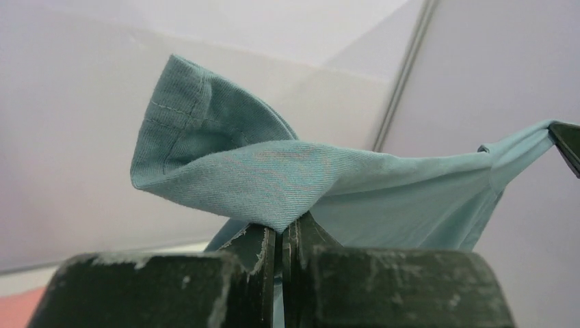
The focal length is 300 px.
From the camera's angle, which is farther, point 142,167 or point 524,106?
point 524,106

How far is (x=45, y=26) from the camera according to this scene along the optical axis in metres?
0.55

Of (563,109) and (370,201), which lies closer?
(370,201)

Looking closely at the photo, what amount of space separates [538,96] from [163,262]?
958 mm

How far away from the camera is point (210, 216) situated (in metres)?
0.92

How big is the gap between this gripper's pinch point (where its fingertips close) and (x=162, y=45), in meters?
0.65

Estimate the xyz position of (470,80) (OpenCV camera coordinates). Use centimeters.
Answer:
(53.3, -24.6, 86.2)

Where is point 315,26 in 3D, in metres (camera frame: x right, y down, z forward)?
(0.071, -0.380, 0.811)

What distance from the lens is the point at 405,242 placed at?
0.876 ft

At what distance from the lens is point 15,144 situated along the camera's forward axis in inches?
23.81

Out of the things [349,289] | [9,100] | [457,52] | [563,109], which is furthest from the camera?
[457,52]

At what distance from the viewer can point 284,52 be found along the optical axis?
0.80 meters

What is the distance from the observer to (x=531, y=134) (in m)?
0.40

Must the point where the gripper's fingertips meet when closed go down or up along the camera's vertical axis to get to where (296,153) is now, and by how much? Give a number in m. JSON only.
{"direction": "up", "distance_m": 0.023}

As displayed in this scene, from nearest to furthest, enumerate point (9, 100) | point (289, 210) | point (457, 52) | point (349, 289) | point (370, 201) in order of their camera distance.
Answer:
point (349, 289)
point (289, 210)
point (370, 201)
point (9, 100)
point (457, 52)

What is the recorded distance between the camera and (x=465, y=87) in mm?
874

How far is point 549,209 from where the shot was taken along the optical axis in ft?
2.36

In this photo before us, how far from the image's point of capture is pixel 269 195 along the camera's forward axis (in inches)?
4.26

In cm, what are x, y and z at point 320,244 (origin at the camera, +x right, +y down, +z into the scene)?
(0.9, 2.3, 8.3)

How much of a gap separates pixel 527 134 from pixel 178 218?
2.719ft

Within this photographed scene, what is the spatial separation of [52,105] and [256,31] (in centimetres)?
48.1

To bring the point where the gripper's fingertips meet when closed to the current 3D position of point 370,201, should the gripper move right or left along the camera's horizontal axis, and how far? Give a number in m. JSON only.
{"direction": "right", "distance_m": 0.062}

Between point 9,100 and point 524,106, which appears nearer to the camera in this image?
point 9,100

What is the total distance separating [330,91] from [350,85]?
0.268 feet

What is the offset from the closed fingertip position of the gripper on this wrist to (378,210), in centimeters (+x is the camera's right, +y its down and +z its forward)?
(7.1, 1.6, 7.5)

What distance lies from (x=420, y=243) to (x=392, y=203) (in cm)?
8.7

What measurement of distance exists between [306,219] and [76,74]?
69.7 centimetres
